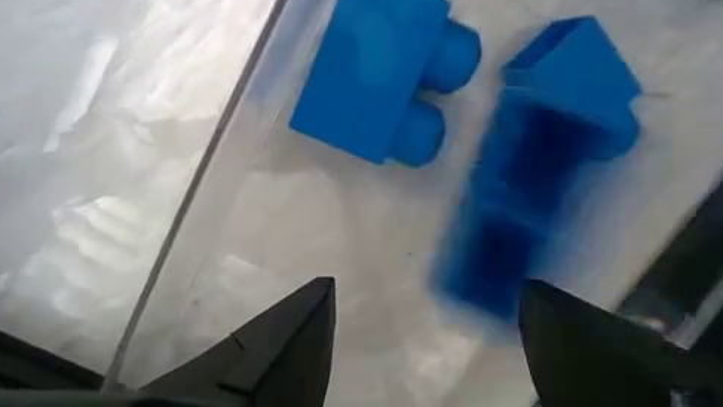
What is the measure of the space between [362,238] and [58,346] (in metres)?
0.160

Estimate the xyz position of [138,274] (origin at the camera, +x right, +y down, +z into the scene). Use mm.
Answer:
(-107, 34, 230)

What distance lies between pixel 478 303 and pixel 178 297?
0.153 m

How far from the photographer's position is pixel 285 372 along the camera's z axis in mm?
71

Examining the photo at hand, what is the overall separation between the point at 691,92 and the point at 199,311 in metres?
0.265

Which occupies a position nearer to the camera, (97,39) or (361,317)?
(97,39)

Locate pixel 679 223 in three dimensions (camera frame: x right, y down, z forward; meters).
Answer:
(0.170, 0.011, 0.253)

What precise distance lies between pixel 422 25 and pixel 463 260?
119 millimetres

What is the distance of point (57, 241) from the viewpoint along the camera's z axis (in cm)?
22.2

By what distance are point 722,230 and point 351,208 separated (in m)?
0.203

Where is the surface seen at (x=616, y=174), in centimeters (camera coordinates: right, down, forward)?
(12.9, -1.5, 24.0)

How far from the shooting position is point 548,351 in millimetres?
85

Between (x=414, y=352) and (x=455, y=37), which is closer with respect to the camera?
(x=455, y=37)

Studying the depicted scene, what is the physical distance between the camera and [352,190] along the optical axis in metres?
0.229

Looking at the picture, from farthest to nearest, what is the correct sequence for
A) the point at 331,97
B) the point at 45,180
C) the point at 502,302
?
1. the point at 502,302
2. the point at 45,180
3. the point at 331,97

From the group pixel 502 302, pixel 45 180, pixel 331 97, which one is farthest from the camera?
pixel 502 302

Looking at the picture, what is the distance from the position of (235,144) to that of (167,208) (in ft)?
0.145

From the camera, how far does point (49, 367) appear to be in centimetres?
23.1

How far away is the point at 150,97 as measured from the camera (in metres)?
0.208

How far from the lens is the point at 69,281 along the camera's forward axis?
22.7cm

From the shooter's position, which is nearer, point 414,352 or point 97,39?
point 97,39

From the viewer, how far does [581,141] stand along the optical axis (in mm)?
219

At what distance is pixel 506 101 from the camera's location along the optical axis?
0.218 m
